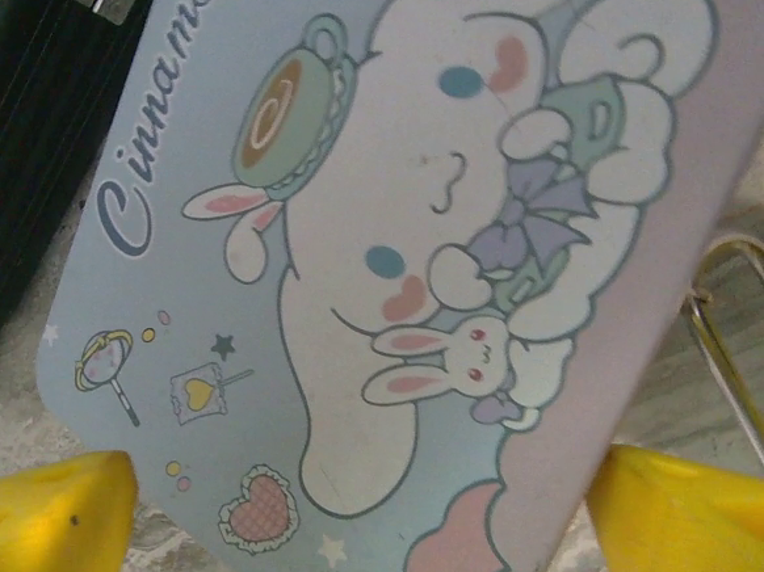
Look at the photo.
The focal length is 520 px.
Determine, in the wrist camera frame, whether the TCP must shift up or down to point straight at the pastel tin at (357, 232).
Up, toward the pastel tin.
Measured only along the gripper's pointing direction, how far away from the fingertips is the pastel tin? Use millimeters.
Approximately 21mm.
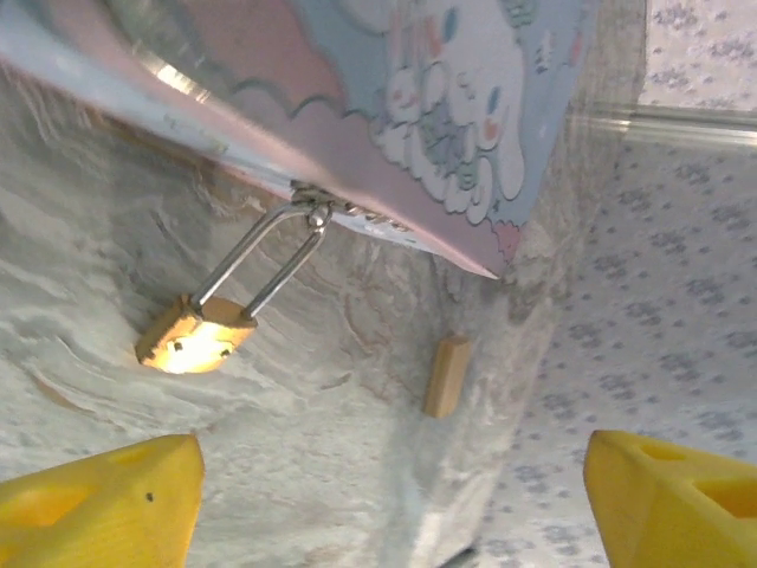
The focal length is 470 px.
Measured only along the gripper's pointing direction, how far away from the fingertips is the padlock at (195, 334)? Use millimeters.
Approximately 54mm.
